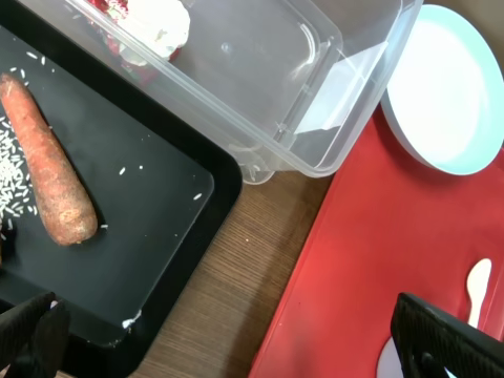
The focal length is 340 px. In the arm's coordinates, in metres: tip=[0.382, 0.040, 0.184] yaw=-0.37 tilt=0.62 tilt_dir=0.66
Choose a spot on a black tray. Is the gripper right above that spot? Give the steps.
Black tray: at (155, 261)
Going straight down, the gripper lands at: (145, 245)
Offset right in the image ≈ 0.009 m
Offset up in the image ≈ -0.015 m
Image right, in the arm's axes = (cos(yaw), sin(yaw)) = (cos(-0.37), sin(-0.37)) = (0.932, -0.362)
Image up, in the arm's axes = (-sin(yaw), cos(yaw)) = (0.362, 0.932)
Move = offset right × image right + offset up × image up = 0.009 × (0.932, -0.362) + (-0.015) × (0.362, 0.932) = (0.003, -0.017) m
Target = tip + move = (0.382, 0.040) + (0.003, -0.017) = (0.385, 0.023) m
Distance to move = √(0.003² + (-0.017)²) = 0.017 m
Lined up (within 0.02 m)? 0.017 < 0.02, so yes
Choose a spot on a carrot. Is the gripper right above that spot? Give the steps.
Carrot: at (45, 172)
Going straight down, the gripper lands at: (145, 245)
Offset right in the image ≈ -0.071 m
Offset up in the image ≈ 0.052 m
Image right, in the arm's axes = (cos(yaw), sin(yaw)) = (cos(-0.37), sin(-0.37)) = (0.932, -0.362)
Image up, in the arm's axes = (-sin(yaw), cos(yaw)) = (0.362, 0.932)
Move = offset right × image right + offset up × image up = -0.071 × (0.932, -0.362) + 0.052 × (0.362, 0.932) = (-0.047, 0.074) m
Target = tip + move = (0.382, 0.040) + (-0.047, 0.074) = (0.335, 0.114) m
Distance to move = √((-0.047)² + 0.074²) = 0.088 m
Lined up (within 0.02 m)? 0.088 ≥ 0.02, so no
